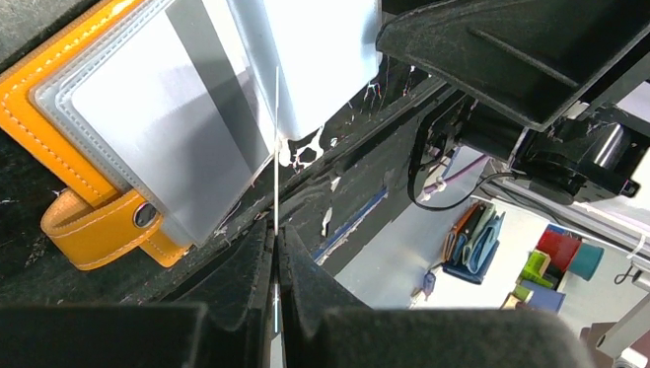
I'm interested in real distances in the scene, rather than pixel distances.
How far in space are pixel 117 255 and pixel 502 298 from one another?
9.756ft

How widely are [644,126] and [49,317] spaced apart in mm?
446

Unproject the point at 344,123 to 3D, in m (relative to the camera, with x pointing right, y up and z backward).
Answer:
(0.011, 0.036, -0.260)

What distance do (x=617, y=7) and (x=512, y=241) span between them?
126.19 inches

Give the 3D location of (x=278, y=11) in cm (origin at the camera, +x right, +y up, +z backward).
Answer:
(-1.6, 5.9, -14.4)

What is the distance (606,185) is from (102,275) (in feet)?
1.242

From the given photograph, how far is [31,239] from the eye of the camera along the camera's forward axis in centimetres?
12.2

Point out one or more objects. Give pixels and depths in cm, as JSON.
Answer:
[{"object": "open card holder", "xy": [19, 108], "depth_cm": 9.8}]

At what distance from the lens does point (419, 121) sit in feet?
1.229

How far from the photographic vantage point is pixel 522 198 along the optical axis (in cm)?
72.5

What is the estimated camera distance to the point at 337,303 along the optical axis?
3.14 inches

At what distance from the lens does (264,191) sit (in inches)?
8.75

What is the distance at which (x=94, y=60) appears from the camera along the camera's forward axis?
10.3 centimetres

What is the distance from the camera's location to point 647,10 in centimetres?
16.3

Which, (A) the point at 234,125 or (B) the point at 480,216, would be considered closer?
(A) the point at 234,125

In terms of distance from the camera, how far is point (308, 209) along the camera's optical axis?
282 mm

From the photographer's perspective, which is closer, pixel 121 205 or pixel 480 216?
pixel 121 205
